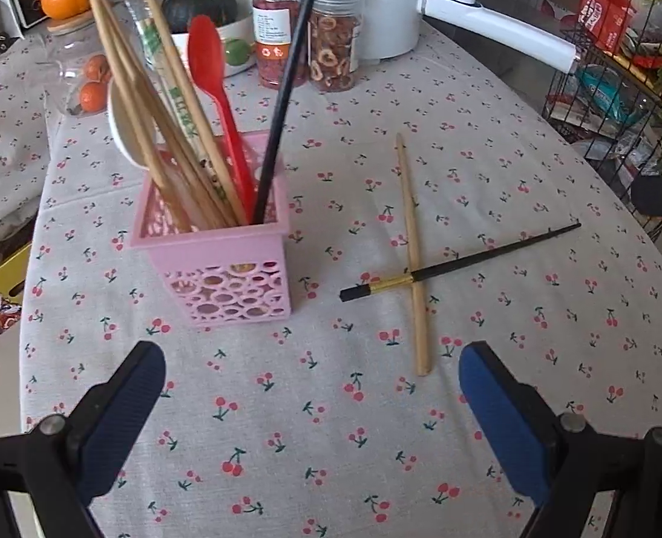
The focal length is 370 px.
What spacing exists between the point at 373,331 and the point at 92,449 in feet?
0.643

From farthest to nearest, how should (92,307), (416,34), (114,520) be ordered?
(416,34), (92,307), (114,520)

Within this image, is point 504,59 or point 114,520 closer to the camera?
point 114,520

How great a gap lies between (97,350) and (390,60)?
46.8 cm

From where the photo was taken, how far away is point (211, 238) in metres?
0.158

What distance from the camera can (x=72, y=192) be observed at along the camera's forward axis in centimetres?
29.0

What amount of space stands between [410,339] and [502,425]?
158 millimetres

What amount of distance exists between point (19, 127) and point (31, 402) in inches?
17.88

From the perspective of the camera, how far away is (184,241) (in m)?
0.156

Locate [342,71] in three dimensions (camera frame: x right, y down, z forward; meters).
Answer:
(0.014, -0.216, 0.369)

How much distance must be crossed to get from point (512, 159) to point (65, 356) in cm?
44.0

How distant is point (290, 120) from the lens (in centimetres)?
35.4

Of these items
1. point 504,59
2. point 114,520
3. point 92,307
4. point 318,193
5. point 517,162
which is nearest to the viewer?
point 114,520

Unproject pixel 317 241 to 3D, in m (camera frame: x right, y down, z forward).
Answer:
(-0.010, -0.021, 0.280)

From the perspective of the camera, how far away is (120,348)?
0.731ft

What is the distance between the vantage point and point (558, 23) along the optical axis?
5.524ft

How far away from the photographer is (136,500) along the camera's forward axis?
0.557ft

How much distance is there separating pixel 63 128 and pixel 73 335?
28.1 cm

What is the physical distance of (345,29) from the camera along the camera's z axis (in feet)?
1.057

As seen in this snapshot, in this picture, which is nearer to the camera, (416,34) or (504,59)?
(416,34)

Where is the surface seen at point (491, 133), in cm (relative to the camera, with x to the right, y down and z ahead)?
(17.9, -14.6, 36.5)

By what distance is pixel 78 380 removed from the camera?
0.675ft
